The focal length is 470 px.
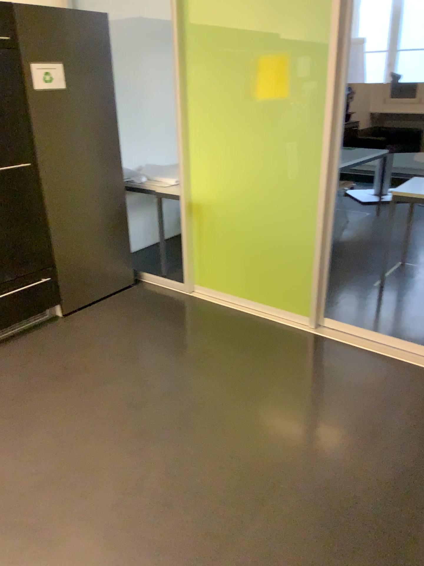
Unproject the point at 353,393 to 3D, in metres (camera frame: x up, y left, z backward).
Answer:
(-0.59, -0.72, -2.37)

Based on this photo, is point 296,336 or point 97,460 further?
point 296,336

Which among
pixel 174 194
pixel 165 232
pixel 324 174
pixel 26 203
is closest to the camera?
pixel 324 174

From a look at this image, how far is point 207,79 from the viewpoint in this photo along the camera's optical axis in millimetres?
2898

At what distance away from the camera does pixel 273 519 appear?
1.69 meters

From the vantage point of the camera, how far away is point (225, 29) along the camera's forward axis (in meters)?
2.71

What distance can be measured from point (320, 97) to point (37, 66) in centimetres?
161

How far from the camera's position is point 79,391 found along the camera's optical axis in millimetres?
2430

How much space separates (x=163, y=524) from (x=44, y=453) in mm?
650

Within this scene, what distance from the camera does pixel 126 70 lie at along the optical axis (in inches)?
161

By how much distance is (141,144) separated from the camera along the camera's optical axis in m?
4.40

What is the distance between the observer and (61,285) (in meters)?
3.19

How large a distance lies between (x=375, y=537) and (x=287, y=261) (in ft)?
5.52

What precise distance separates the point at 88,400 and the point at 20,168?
4.62 feet

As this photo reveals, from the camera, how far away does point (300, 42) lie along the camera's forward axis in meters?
2.47

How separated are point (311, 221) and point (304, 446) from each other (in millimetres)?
1290

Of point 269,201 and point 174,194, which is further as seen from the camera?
point 174,194

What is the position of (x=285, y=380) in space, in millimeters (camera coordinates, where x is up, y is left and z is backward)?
(-551, -393, -2494)

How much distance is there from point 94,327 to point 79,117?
136cm

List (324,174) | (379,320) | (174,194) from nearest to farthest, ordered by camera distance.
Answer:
(324,174) < (379,320) < (174,194)

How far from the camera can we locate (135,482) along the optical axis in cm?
186

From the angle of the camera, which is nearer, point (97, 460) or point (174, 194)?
point (97, 460)

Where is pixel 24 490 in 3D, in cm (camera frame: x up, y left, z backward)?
(-84, 73, -183)
